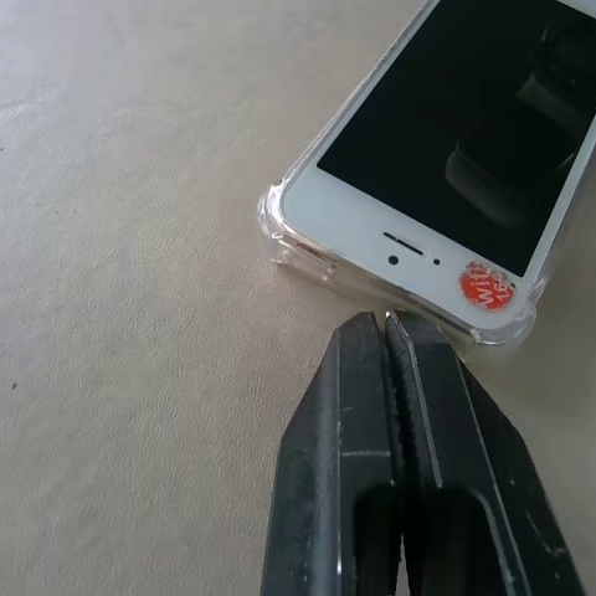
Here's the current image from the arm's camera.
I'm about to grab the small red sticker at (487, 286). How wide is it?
12 millimeters.

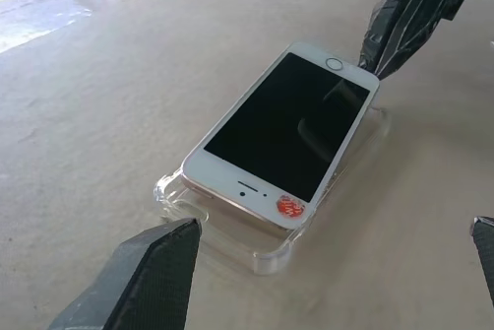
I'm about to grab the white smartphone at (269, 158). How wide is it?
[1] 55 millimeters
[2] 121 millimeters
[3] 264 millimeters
[1]

